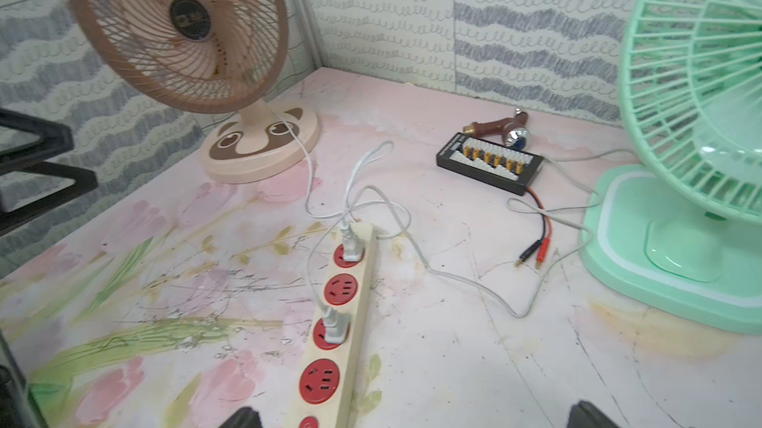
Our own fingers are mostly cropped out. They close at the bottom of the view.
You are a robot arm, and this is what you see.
Is the power strip at (318, 412) or the white plug at (354, 247) nearer my end effector?
the power strip
